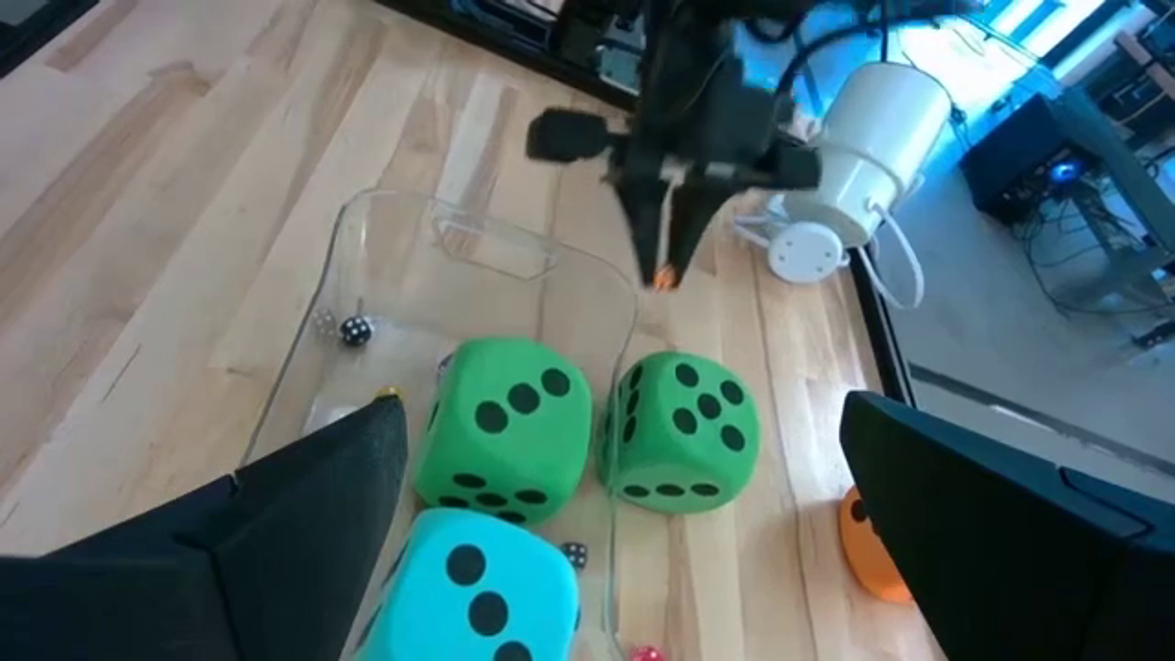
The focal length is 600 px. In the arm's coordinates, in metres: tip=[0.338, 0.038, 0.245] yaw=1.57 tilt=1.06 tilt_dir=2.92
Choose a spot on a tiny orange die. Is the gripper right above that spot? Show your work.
Tiny orange die: at (663, 278)
Where the gripper would land: (457, 626)
Gap right in the picture ≈ 0.108 m
Gap up in the picture ≈ 0.217 m
Picture right, in the arm's axes = (cos(yaw), sin(yaw)) = (cos(1.57), sin(1.57)) = (0.001, 1.000)
Picture up, in the arm's axes = (-sin(yaw), cos(yaw)) = (-1.000, 0.001)
Move = gap right · picture right + gap up · picture up = 0.108 · (0.001, 1.000) + 0.217 · (-1.000, 0.001) = (-0.217, 0.108) m
Goal = tip + move = (0.338, 0.038) + (-0.217, 0.108) = (0.121, 0.146) m
Distance to move = √((-0.217)² + 0.108²) = 0.242 m
Lined up (within 0.02 m)? 0.242 ≥ 0.02, so no
